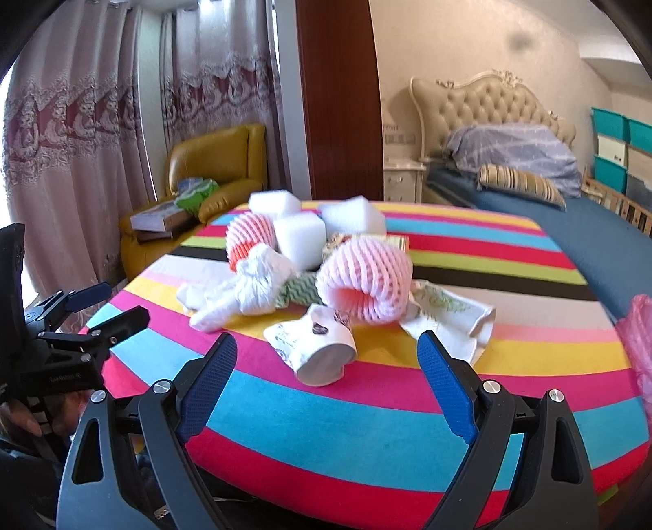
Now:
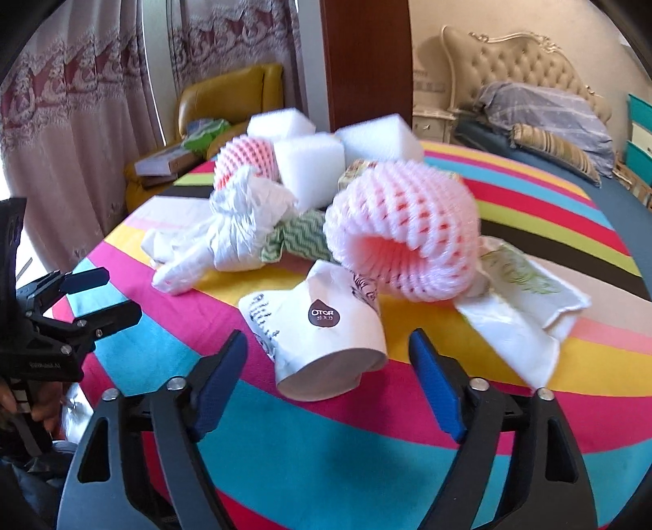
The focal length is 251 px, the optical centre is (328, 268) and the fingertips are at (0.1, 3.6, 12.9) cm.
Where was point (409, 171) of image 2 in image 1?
[362, 250]
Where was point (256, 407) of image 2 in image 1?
[280, 394]
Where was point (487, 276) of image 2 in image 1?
[418, 304]
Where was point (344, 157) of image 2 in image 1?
[325, 232]
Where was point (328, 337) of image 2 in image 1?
[323, 339]
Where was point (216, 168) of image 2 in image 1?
[228, 237]
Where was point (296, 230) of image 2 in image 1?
[297, 286]
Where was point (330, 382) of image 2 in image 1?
[325, 373]
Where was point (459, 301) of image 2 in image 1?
[401, 321]
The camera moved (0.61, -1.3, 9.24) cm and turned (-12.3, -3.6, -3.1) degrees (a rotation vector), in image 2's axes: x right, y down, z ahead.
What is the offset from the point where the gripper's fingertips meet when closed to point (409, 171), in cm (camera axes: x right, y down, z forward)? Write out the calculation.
In image 1: (362, 250)
Lens distortion: too large to triangulate
Depth: about 11.1 cm
Right of the camera: about 3.9 cm
Down from the camera: about -4.7 cm
Offset = (right, down, depth) - fingertips = (3.9, -4.7, 11.1) - (0.1, 3.6, 12.9) = (3.8, -8.3, -1.8) cm
Between the fingers? no
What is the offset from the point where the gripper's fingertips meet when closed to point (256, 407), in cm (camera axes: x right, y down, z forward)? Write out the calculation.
In image 1: (280, 394)
Lens distortion: significant, but it mostly cancels in the depth
Corrected for the turn = (280, 394) rotated by (12.3, 3.6, 3.1) degrees = (294, 329)
Disparity in y = 329 - 407 = -78 px
Pixels from centre = 329 - 268 = 61 px
Depth = (focal length * move down - pixels from centre * move ahead) / disparity = (251 * (-1.3) - 61 * 9.24) / (-78) = (-326.3 - 563.64) / (-78) = -889.94 / (-78) = 11.4 cm
Right of the camera: about -3.8 cm
Down from the camera: about 7.3 cm
Offset = (right, down, depth) - fingertips = (-3.8, 7.3, 11.4) - (0.1, 3.6, 12.9) = (-3.9, 3.7, -1.5) cm
Between the fingers? no
